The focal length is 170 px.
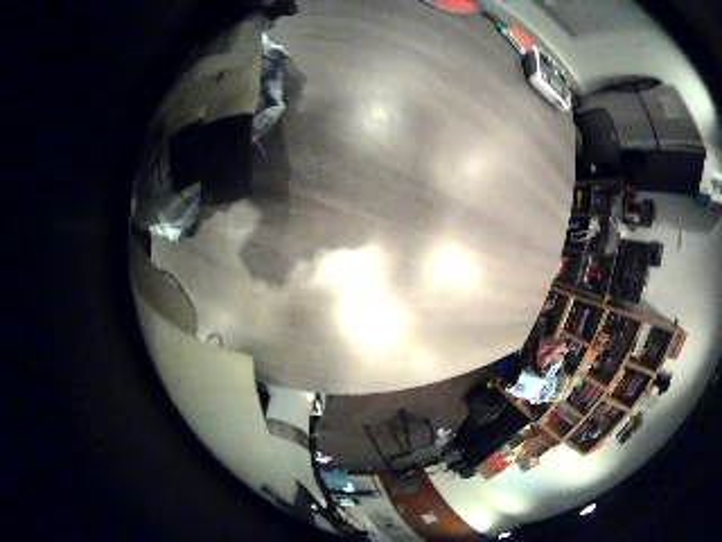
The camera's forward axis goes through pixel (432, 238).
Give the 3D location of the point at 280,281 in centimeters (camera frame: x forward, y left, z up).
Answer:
(15.9, 18.8, -5.2)

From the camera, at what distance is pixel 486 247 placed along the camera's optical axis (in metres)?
0.278

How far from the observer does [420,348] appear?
25.2cm

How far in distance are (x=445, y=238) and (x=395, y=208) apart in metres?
0.082

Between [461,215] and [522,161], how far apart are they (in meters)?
0.185

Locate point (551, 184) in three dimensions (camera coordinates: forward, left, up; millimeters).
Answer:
(346, -286, 132)

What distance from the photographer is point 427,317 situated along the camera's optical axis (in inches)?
9.78

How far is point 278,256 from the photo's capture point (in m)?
0.156

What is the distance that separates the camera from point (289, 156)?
0.485 ft

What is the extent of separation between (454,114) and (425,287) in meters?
0.269

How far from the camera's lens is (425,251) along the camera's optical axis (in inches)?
9.18

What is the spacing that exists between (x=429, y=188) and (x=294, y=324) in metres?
0.262

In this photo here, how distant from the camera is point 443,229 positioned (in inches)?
9.48

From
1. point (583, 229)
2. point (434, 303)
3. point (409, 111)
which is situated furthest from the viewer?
point (583, 229)

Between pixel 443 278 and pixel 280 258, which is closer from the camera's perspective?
pixel 280 258

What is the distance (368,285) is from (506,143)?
1.080ft

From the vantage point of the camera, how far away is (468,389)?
1468 mm

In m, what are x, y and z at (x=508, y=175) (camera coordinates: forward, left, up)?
(0.282, -0.138, 0.116)

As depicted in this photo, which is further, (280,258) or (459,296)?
(459,296)

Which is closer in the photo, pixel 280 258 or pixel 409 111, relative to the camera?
pixel 280 258

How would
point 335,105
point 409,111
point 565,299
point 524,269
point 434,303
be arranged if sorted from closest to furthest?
point 335,105
point 409,111
point 434,303
point 524,269
point 565,299

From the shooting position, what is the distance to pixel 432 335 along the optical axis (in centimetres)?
25.7

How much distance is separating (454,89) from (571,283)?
2.035m
